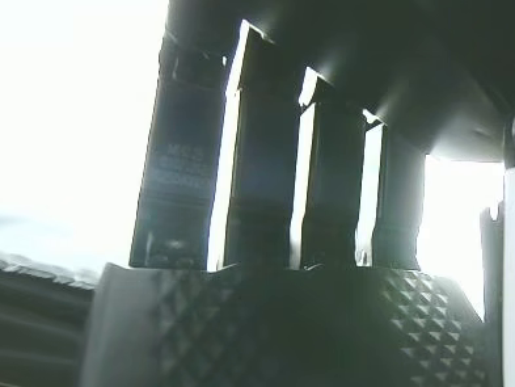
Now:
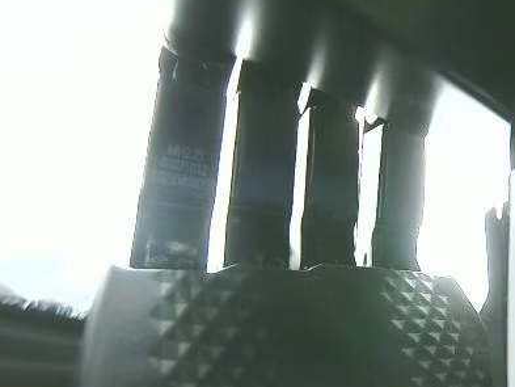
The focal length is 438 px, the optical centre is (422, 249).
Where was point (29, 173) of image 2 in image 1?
[127, 186]
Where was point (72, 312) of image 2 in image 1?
hidden
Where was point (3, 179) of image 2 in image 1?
[107, 190]
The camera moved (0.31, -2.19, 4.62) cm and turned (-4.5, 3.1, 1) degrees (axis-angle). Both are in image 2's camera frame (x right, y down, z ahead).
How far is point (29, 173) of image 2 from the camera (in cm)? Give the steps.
Same point in image 1: (127, 186)
Lens distortion: too large to triangulate
Depth by eye ≈ 26.4 cm
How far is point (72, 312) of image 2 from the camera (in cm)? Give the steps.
Same point in image 1: hidden, so can't triangulate
Depth by eye ≈ 32.2 cm
